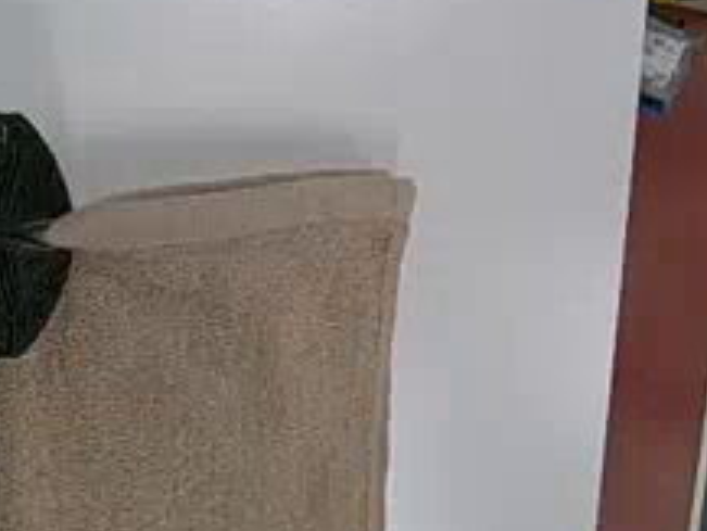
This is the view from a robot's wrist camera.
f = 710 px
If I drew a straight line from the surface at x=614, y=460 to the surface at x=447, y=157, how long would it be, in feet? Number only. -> 8
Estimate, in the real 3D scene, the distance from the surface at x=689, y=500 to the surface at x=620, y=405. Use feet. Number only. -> 3
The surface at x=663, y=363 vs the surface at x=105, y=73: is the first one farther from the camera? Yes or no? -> yes
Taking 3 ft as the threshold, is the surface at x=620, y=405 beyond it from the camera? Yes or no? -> yes
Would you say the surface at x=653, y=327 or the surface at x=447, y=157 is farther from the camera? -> surface at x=653, y=327
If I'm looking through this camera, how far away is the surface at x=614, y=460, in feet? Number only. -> 8
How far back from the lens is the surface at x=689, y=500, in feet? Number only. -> 10
